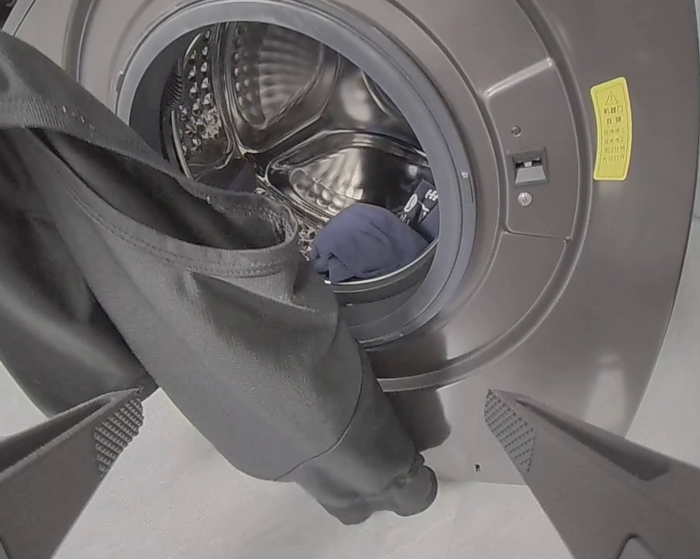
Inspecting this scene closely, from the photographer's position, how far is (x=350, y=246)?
402 millimetres

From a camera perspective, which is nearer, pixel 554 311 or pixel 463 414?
pixel 554 311

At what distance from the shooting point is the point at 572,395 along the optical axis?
0.296m

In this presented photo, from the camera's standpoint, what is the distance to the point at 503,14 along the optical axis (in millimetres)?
138

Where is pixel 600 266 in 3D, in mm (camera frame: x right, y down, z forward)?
(158, -2, 209)

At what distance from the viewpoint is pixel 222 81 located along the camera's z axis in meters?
0.516

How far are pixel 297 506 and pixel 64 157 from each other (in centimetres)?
57.9

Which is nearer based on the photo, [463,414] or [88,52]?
[88,52]

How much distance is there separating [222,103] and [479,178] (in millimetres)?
502

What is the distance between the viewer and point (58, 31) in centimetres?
20.5

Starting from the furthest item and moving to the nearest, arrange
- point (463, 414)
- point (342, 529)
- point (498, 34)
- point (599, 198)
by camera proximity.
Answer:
1. point (342, 529)
2. point (463, 414)
3. point (599, 198)
4. point (498, 34)

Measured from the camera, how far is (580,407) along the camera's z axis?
0.305 meters

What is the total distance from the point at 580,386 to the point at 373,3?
32.5cm

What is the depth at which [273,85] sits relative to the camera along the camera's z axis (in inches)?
19.75

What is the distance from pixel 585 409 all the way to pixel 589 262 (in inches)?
6.90

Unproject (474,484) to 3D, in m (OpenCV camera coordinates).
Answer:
(0.176, 0.291, 0.485)

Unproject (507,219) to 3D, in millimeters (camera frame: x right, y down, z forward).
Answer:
(97, -34, 214)

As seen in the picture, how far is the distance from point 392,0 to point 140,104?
0.744 feet

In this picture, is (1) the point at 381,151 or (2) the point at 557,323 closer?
(2) the point at 557,323

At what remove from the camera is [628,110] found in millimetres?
145

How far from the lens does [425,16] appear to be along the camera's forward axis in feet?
0.498

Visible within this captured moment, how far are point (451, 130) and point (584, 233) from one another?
0.101 m

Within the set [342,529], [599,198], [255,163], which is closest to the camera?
[599,198]
